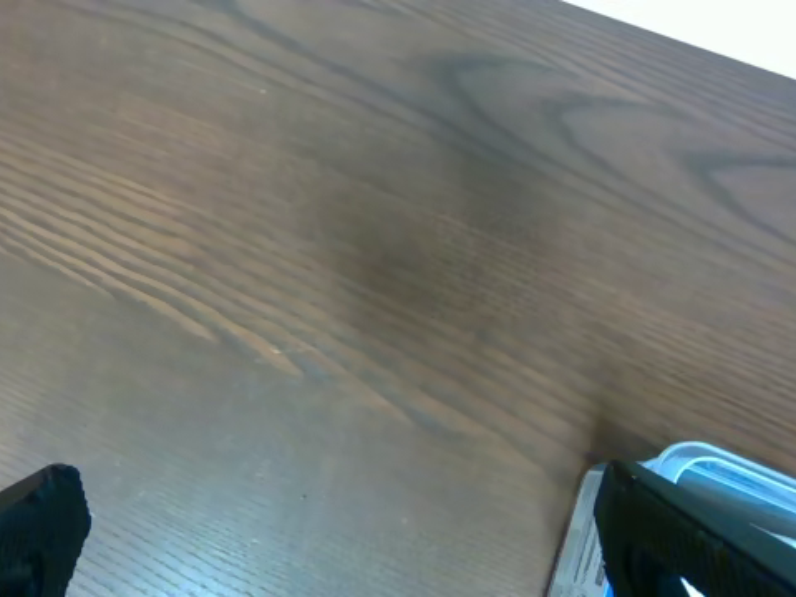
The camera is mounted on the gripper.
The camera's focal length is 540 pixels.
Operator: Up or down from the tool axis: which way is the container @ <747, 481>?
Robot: down
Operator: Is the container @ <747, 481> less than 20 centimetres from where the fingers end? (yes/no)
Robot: no
